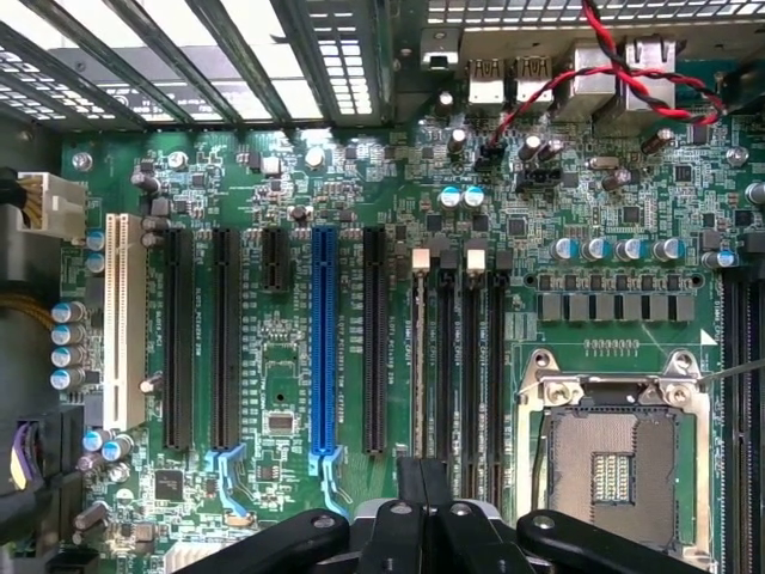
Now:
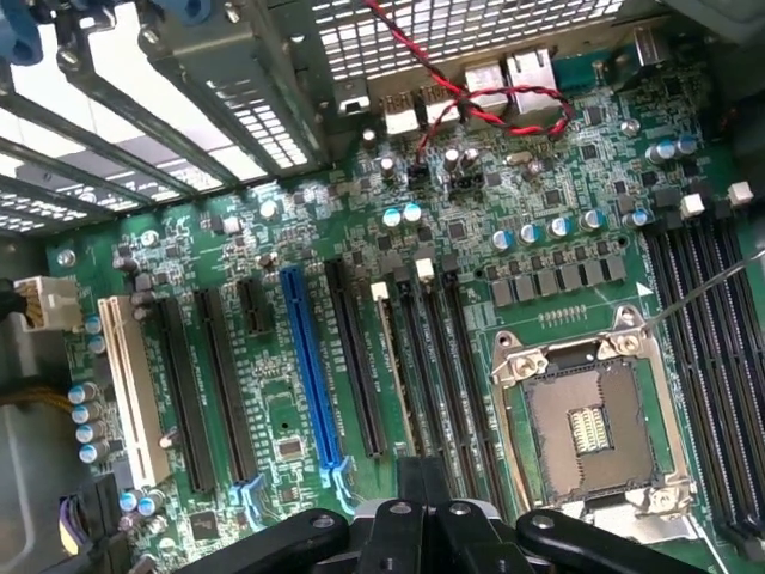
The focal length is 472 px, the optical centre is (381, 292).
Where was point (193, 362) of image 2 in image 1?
[195, 306]
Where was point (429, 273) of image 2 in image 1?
[479, 266]
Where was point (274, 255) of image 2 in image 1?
[309, 209]
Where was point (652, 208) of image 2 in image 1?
[738, 252]
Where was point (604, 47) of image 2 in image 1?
[733, 57]
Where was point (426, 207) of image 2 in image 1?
[489, 194]
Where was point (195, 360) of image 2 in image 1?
[198, 304]
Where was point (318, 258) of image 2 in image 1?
[357, 224]
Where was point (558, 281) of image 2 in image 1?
[616, 308]
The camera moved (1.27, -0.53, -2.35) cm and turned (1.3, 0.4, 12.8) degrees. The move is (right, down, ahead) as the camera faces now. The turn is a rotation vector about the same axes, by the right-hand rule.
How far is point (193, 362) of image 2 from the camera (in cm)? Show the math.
In image 1: (195, 306)
Lens distortion: small
With the camera's turn undone = (195, 306) rotated by (-1.3, -0.4, -12.8) degrees = (200, 358)
Shift in x = 200 − 193 = 7 px, too small to triangulate
Estimated depth ≈ 22.0 cm
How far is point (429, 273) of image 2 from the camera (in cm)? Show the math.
In image 1: (479, 266)
Lens distortion: small
With the camera's turn undone = (479, 266) rotated by (-1.3, -0.4, -12.8) degrees = (468, 256)
Shift in x = 468 − 429 = 39 px
Pixels from centre = 468 − 381 = 87 px
Depth = (focal length × move right − pixels from centre × move ahead) ÷ shift = (472 × 1.27 − 87 × (-2.35)) ÷ 39 = (599.44 − (-204.45)) ÷ 39 = 803.89 ÷ 39 = 20.6 cm
